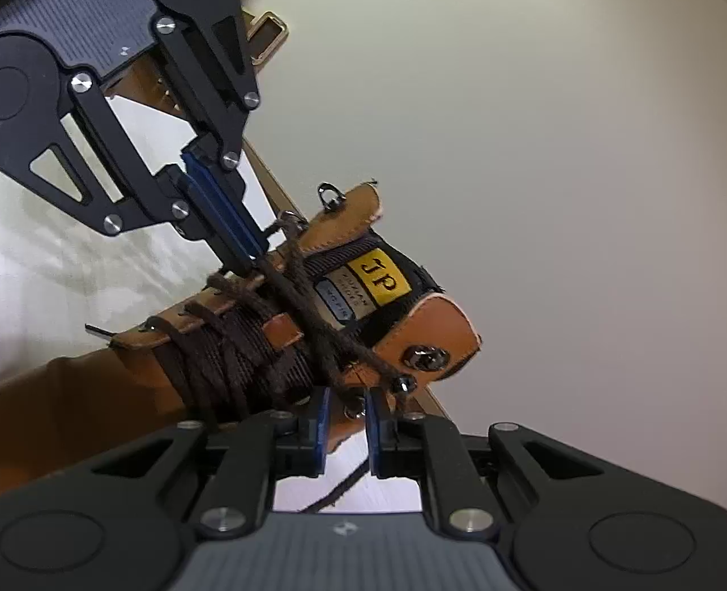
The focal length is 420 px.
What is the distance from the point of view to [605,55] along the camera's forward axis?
1263mm

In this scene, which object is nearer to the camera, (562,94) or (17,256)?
(17,256)

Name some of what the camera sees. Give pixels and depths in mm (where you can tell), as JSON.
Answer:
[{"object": "metal lace hook", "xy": [358, 404]}, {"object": "white table", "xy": [34, 255], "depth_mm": 231}]

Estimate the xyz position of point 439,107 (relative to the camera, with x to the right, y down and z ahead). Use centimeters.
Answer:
(32.4, -79.5, 163.0)

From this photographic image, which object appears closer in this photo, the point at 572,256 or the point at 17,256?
the point at 17,256

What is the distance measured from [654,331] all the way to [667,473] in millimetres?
665

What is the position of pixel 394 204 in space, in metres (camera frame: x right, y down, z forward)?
(0.137, -0.396, 1.785)

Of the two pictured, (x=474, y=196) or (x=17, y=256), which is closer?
(x=17, y=256)

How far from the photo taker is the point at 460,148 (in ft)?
5.310

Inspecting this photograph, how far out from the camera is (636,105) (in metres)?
1.249

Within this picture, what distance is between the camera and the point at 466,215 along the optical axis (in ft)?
5.423

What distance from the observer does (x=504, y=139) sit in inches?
60.20

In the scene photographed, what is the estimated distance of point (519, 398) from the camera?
164.0 centimetres

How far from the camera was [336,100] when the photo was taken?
1.839 m

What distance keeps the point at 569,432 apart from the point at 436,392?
625 mm

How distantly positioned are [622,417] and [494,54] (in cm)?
159.7

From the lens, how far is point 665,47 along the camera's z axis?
1127mm

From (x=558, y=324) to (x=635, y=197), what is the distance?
0.597 m
